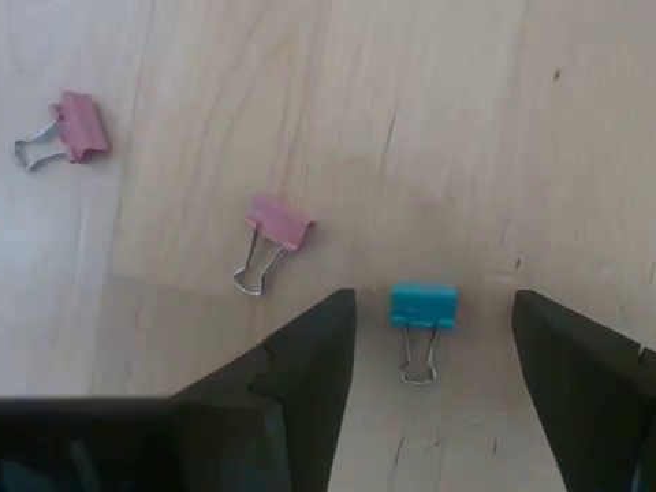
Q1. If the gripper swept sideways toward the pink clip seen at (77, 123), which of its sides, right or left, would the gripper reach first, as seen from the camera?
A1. Right

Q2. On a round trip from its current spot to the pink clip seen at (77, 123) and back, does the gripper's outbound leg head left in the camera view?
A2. Yes

